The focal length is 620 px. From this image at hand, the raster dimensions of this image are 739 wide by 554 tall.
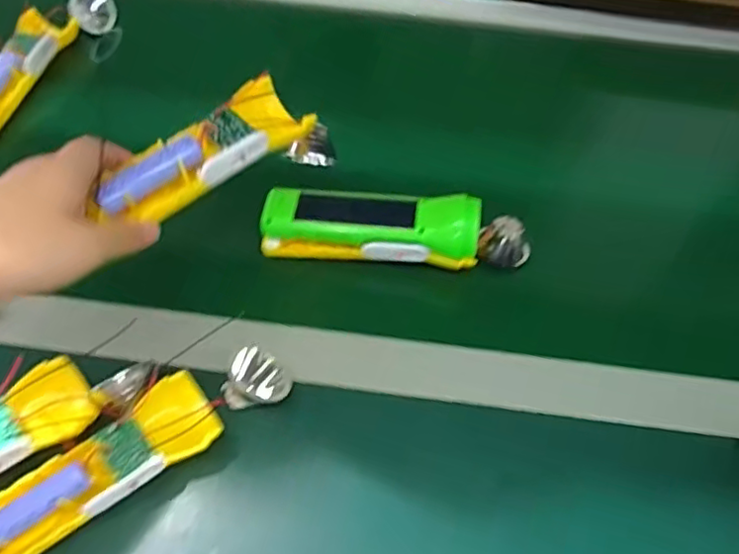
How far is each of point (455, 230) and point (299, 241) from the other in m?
0.12

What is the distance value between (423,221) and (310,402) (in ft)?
0.51

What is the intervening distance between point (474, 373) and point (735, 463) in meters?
0.18

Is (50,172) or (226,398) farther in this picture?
(226,398)

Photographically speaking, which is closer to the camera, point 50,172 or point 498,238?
point 50,172

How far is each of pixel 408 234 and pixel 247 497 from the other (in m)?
0.21

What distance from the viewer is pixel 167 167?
1.189 feet

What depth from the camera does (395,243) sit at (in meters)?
0.47

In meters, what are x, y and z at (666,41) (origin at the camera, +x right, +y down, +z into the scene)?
(0.331, -0.263, 0.692)

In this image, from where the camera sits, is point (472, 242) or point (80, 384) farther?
point (472, 242)

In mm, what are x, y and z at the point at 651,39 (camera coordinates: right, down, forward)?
(316, -267, 696)

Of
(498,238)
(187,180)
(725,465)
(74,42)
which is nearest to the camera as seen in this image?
(187,180)

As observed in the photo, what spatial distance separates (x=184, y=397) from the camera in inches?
16.21

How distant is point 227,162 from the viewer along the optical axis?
0.38m

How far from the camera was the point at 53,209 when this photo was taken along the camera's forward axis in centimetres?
30.6

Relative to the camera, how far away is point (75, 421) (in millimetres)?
392

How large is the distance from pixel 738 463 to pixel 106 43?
687mm

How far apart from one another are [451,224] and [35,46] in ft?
1.38

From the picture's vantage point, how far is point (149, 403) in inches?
15.88

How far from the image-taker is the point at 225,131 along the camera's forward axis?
0.39 metres

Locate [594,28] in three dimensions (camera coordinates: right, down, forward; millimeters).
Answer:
(252, -279, 697)

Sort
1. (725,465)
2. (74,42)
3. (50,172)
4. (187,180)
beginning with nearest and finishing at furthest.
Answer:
(50,172) < (187,180) < (725,465) < (74,42)

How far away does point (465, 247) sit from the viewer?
45.7 cm
